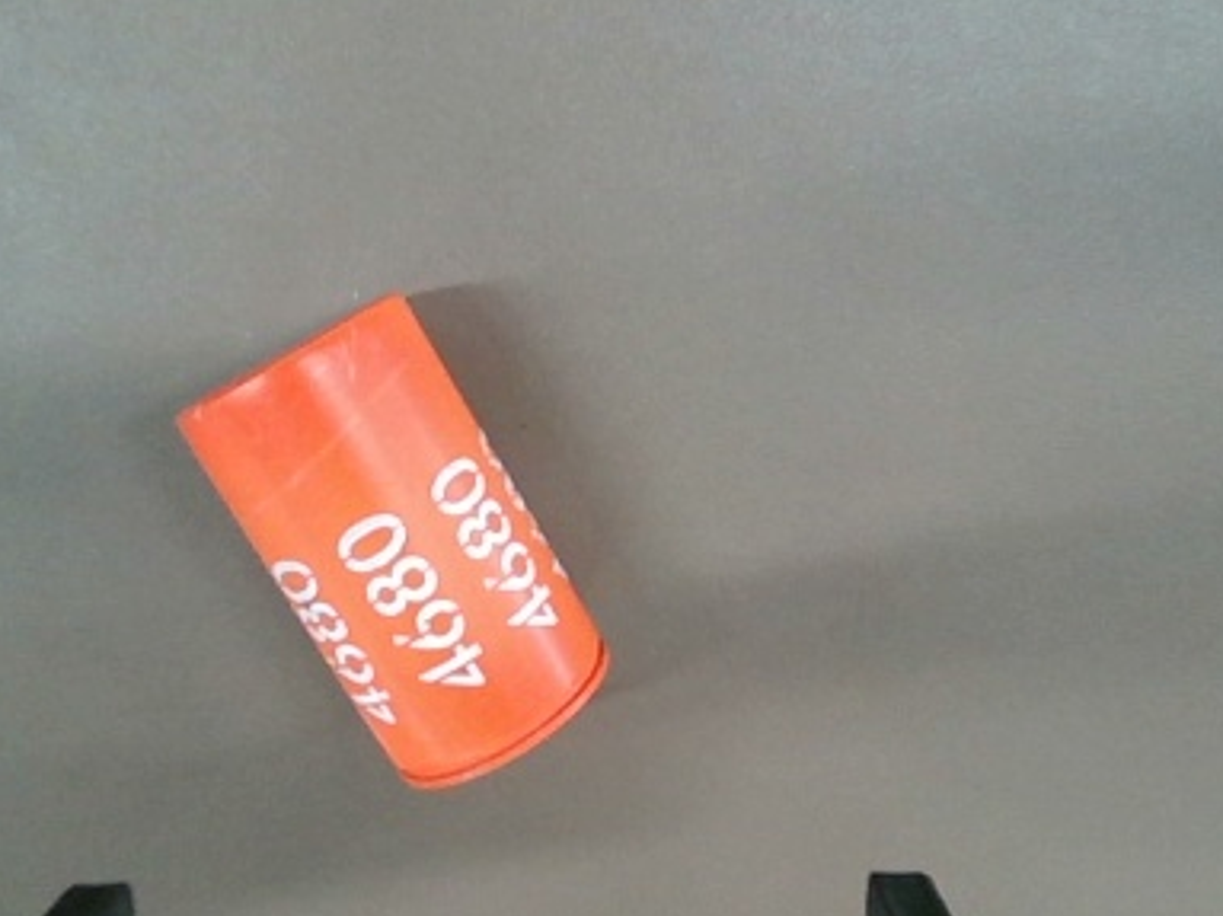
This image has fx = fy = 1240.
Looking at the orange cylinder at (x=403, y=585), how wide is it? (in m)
About 0.045 m.
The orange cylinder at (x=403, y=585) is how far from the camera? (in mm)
212 mm from the camera.
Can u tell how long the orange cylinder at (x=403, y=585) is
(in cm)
Estimated 8.1 cm.
